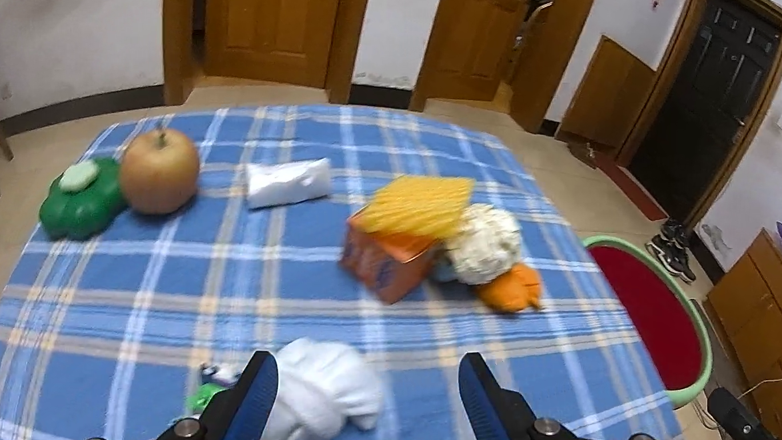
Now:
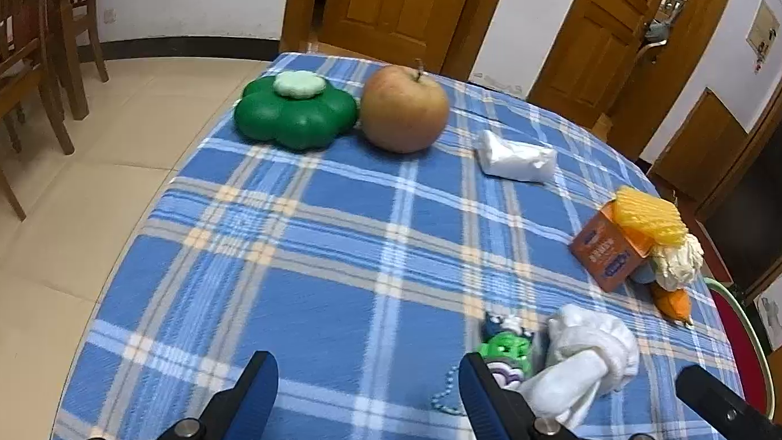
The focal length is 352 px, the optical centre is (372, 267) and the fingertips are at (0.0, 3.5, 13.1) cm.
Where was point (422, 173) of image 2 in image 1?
[181, 229]
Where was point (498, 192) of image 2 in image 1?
[262, 224]
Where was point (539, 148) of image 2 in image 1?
[311, 163]
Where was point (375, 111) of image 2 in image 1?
[125, 187]
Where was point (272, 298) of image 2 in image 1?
[52, 376]
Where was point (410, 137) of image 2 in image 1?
[159, 201]
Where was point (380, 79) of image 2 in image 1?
[125, 155]
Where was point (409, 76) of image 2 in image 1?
[152, 142]
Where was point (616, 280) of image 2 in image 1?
[397, 288]
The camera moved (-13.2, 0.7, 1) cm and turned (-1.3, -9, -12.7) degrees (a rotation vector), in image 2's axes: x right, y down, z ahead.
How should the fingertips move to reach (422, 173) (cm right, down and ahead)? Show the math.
In image 1: (181, 229)
Lens distortion: too large to triangulate
Depth by eye ≈ 24.7 cm
Right of the camera ≈ 3.6 cm
Down from the camera ≈ -6.8 cm
From the fingertips = (right, down, depth) − fingertips = (3.6, -6.8, 24.7) − (0.0, 3.5, 13.1) = (3.6, -10.3, 11.6) cm
Would closing now pinch that exact spot? no
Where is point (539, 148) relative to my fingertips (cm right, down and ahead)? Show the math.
In image 1: (311, 163)
Lens distortion: too large to triangulate
Depth by eye ≈ 26.5 cm
Right of the camera ≈ 14.3 cm
Down from the camera ≈ -10.2 cm
From the fingertips = (right, down, depth) − fingertips = (14.3, -10.2, 26.5) − (0.0, 3.5, 13.1) = (14.3, -13.7, 13.4) cm
Would closing now pinch that exact spot? no
